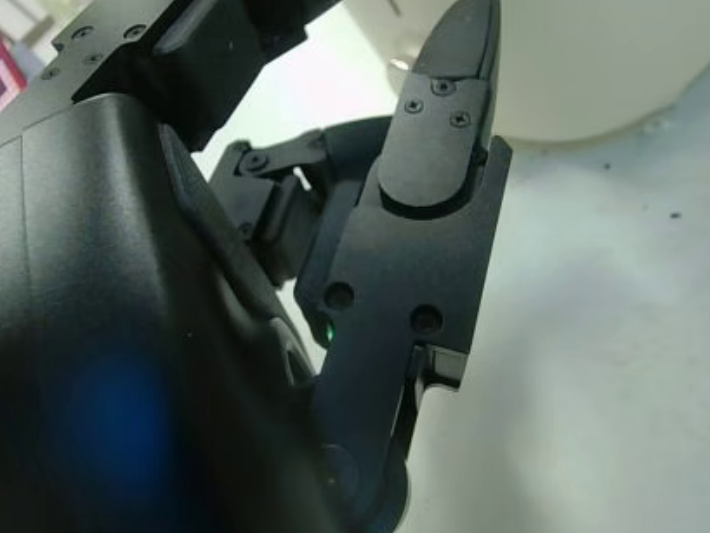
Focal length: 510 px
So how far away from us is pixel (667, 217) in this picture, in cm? 14.6
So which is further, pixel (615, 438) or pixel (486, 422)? pixel (486, 422)
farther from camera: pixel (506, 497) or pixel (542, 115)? pixel (542, 115)
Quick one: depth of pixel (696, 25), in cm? 15.0
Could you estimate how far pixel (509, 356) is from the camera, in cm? 15.1
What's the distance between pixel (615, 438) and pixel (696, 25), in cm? 11.8
